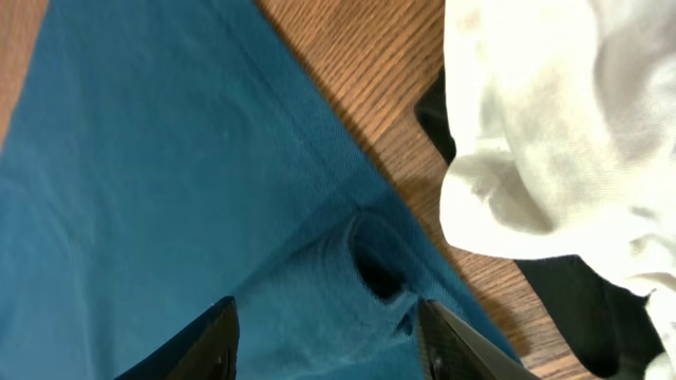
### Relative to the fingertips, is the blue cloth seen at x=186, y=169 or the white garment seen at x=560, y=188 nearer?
white garment

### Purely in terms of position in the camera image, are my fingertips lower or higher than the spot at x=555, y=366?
higher

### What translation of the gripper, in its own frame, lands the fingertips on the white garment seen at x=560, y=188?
right by 0.060 m, then up by 0.034 m, then forward by 0.011 m

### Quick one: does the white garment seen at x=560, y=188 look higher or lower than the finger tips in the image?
higher

